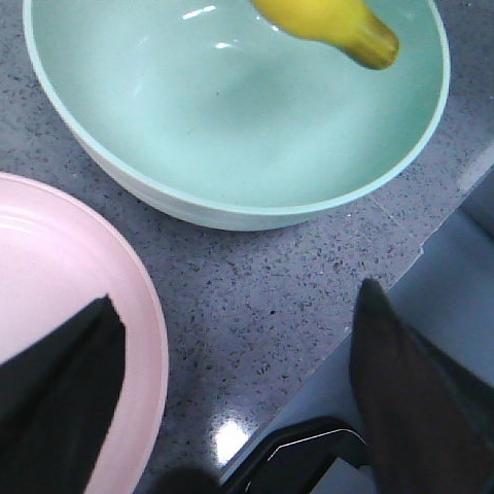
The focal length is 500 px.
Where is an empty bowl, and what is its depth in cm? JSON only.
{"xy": [231, 112], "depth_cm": 30.7}
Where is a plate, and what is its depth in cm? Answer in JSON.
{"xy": [5, 287], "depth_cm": 25.2}
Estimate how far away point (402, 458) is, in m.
0.090
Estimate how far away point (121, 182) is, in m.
0.213
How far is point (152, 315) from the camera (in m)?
0.239
